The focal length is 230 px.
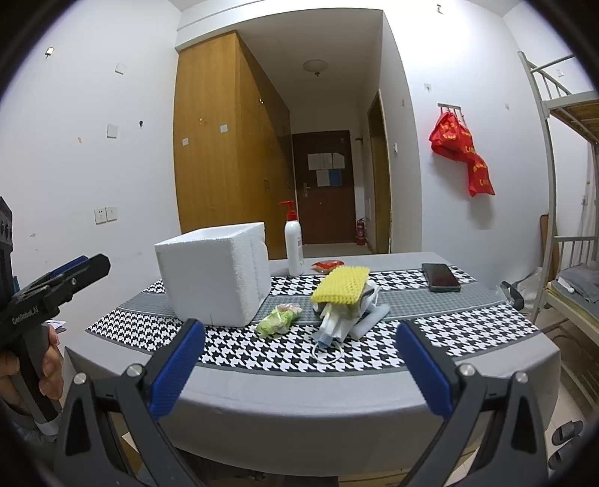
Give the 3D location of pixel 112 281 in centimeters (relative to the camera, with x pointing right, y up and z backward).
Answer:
(-110.7, -15.8, -101.2)

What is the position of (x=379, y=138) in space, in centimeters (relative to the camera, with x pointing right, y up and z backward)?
(102.5, 149.5, -255.4)

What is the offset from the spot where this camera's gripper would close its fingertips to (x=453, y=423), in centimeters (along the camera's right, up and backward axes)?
(4.2, -1.1, 8.9)

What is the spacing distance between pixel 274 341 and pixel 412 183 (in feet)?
5.187

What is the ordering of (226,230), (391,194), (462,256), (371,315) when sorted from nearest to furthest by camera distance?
(371,315), (226,230), (462,256), (391,194)

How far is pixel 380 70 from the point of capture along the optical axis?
1.605 metres

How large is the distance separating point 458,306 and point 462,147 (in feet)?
4.251

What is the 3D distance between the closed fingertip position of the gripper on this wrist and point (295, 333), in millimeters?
250

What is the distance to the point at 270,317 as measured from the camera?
14.28 inches

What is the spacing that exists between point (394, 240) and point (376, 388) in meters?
2.119

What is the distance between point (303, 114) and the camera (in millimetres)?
3633

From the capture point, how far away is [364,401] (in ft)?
0.688

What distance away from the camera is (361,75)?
2.285m

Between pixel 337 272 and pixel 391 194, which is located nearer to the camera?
pixel 337 272

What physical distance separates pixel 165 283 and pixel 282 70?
2.948m

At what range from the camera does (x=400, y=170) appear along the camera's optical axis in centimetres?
173.6

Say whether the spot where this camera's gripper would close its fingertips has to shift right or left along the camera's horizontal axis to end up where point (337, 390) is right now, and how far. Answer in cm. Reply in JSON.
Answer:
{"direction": "right", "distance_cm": 4.3}

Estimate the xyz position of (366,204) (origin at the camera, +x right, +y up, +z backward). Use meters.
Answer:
(1.101, 0.844, -3.644)

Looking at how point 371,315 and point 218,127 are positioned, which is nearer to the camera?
point 371,315

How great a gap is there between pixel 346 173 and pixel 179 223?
3029 mm

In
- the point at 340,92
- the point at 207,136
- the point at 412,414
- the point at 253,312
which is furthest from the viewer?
the point at 340,92

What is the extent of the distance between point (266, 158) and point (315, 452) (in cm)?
247.5

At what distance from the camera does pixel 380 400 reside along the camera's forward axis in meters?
0.206

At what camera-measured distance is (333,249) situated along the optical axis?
3809 mm

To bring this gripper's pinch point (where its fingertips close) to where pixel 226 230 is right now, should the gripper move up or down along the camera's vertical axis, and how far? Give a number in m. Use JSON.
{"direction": "up", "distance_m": 0.094}

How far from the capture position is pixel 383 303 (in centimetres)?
42.7

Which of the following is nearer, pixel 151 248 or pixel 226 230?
pixel 226 230
